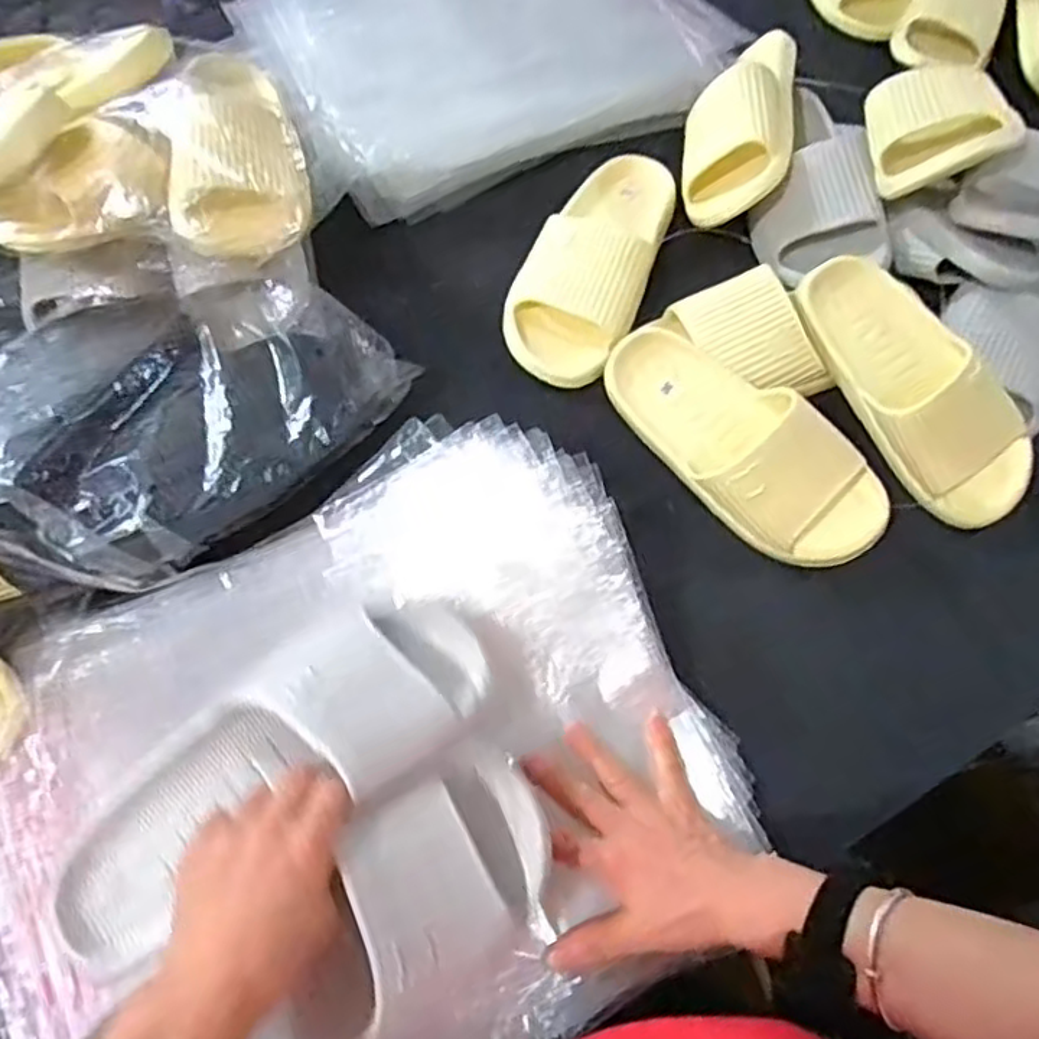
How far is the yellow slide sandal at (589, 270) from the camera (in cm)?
73.0
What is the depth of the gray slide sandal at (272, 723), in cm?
45.6
